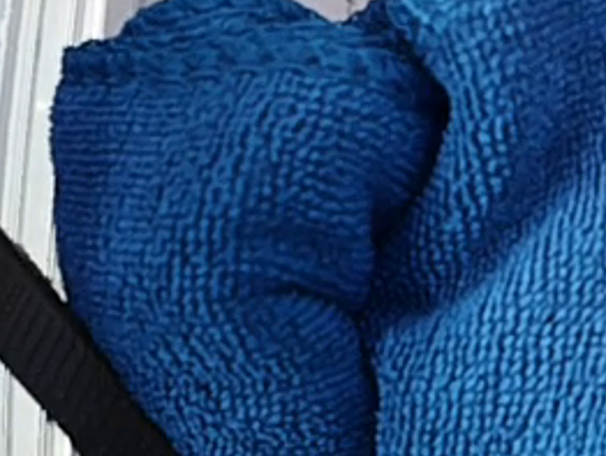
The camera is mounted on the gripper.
The surface at (584, 193) sits 70 mm from the camera.
Looking through the camera, the surface at (130, 158) is about 80 mm away.
The estimated depth of the surface at (21, 68) from the camera is 226 mm.
From where the picture was taken, the surface at (507, 61) is about 70 mm away.
The camera is separated from the surface at (540, 84) by 71 mm.
The Euclidean distance from the surface at (378, 142) to the surface at (45, 327) measures 40 mm.
